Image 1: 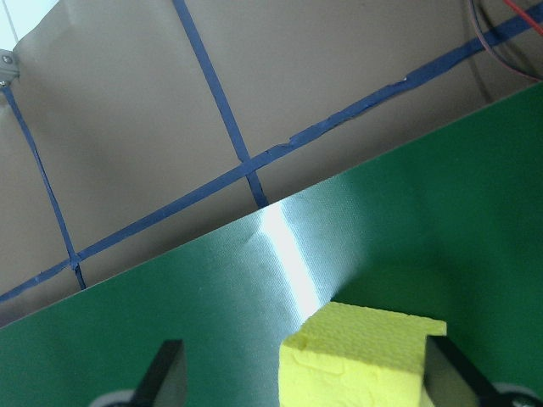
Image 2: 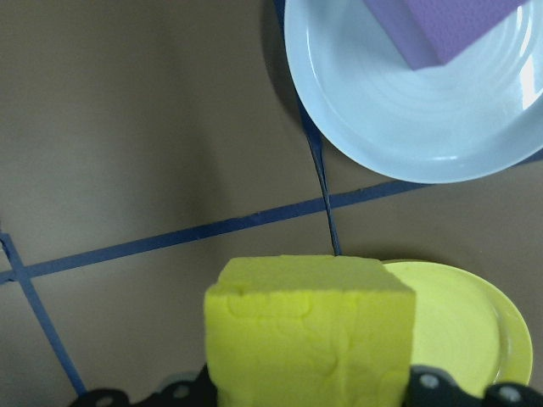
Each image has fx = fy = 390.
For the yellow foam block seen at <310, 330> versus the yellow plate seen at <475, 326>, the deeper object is the yellow plate.
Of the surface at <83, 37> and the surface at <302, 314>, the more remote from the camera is the surface at <83, 37>.
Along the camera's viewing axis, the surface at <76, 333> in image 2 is 12.2 inches out.
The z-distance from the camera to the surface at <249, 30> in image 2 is 9.5 inches.
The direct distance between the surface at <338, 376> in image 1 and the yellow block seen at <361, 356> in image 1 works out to 0.5 inches.
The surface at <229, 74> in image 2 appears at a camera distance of 9.8 inches.
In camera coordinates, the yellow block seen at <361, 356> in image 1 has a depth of 6.1 inches.
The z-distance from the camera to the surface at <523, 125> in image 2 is 10.0 inches.
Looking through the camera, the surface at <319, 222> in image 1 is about 8.4 inches away.
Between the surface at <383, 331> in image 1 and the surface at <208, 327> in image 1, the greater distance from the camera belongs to the surface at <208, 327> in image 1.
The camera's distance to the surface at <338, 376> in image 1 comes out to 6.1 inches.
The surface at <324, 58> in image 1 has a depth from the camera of 10.8 inches.
